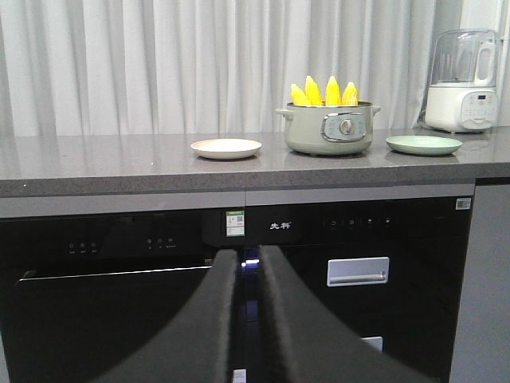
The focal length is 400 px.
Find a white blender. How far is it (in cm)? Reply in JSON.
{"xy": [462, 80], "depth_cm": 148.8}
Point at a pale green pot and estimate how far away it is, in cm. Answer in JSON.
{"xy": [328, 132], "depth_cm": 101.6}
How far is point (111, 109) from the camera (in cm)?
147.7
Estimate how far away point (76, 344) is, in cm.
97.5
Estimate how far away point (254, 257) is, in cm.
98.1
